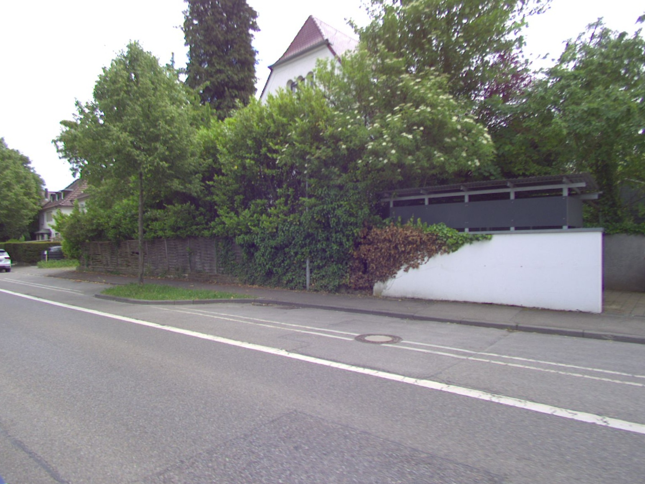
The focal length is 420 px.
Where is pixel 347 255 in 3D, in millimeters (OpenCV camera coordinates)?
(682, 362, 11832)

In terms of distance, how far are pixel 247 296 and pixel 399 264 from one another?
14.4 ft

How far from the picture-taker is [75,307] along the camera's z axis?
10851mm

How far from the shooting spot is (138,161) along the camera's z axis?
11.9 m

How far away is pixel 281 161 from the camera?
14.3 metres

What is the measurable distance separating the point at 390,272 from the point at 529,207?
3568mm

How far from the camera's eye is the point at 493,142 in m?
10.2

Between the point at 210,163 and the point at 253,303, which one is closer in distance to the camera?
the point at 253,303

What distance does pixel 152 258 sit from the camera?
18966 mm

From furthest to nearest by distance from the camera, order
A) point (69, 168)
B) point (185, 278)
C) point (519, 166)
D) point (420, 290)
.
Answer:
1. point (69, 168)
2. point (185, 278)
3. point (519, 166)
4. point (420, 290)

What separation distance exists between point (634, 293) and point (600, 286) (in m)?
2.78

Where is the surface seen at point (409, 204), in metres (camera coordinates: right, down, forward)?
(2.61, -1.09, 12.78)

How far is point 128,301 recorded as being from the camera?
11686 mm

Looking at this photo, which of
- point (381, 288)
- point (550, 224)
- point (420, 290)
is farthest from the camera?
point (381, 288)

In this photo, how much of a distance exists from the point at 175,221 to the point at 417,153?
10786 millimetres

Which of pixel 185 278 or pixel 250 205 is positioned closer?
pixel 250 205

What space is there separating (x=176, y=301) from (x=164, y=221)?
25.4ft

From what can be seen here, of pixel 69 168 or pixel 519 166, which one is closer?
pixel 519 166

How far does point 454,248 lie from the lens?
10.1m

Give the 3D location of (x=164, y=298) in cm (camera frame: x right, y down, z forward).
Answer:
(-463, 159, 1194)

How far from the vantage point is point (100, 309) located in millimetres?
10455

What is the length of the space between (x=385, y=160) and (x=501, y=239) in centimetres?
322

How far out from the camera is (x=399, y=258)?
10.9 meters
